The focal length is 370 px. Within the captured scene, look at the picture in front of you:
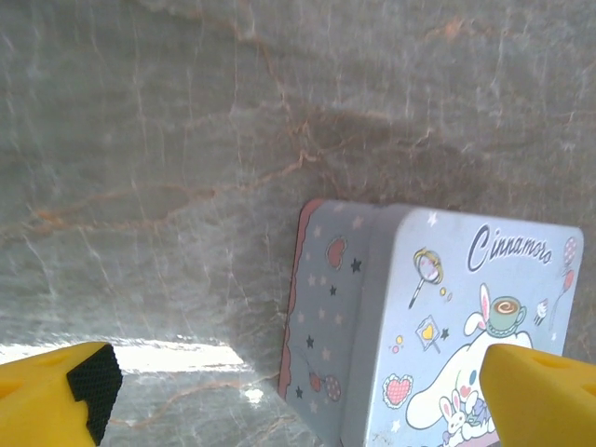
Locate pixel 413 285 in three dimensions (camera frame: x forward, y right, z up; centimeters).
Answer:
(15.1, 4.9, -2.5)

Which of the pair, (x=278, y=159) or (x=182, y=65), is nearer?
(x=182, y=65)

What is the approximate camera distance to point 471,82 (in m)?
0.272

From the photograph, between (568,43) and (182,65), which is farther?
(568,43)

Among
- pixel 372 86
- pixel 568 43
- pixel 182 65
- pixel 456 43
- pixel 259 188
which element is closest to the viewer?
pixel 182 65

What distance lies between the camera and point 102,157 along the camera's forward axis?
0.502 ft

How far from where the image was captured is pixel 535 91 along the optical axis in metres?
0.318

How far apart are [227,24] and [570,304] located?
0.862 feet

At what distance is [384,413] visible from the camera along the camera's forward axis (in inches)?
6.00

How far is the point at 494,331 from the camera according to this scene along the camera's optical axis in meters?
0.189

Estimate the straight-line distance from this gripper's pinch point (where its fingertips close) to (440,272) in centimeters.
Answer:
9.1

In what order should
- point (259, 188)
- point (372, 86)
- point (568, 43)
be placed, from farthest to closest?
point (568, 43) > point (372, 86) > point (259, 188)

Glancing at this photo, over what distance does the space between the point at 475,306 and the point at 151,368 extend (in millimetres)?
160

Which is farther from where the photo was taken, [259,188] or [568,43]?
[568,43]

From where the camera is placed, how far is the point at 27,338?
14.7 centimetres

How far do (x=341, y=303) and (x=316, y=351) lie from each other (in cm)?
3.3

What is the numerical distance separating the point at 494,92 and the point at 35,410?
33.4 cm

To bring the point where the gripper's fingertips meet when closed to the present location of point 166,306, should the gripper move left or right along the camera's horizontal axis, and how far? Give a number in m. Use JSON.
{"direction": "left", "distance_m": 0.062}

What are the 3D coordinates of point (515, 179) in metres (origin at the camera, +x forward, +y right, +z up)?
(0.320, 0.195, 0.040)

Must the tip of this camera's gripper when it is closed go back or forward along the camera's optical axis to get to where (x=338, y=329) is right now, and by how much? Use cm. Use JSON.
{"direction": "forward", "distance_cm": 7.7}

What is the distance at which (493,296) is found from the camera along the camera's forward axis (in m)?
0.184

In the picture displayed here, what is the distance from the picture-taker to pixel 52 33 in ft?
0.456

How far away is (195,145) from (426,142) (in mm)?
162

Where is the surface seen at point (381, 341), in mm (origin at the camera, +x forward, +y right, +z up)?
(146, 35, -47)

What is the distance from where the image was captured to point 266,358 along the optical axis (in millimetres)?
209

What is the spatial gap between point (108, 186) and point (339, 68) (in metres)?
0.139

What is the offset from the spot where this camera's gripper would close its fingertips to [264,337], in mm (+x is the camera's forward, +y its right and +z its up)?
(112, -18, -29)
